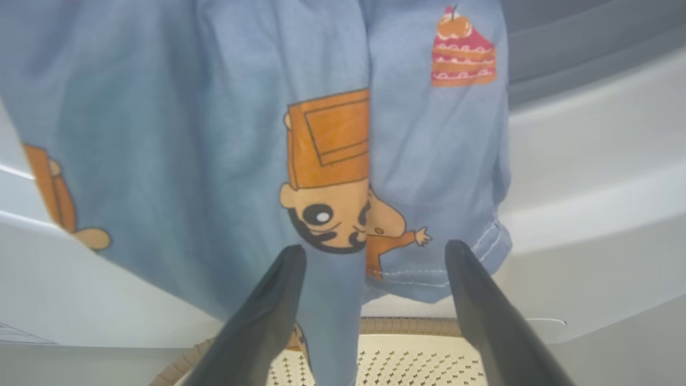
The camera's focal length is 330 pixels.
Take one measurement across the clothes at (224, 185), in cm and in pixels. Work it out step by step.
Real size: about 13.9 cm
Edges: (38, 185), (509, 185)
Apparent size = 509 - 38 = 471 px
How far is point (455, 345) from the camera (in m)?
0.259
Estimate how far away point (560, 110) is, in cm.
12.0
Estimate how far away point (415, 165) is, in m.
0.103
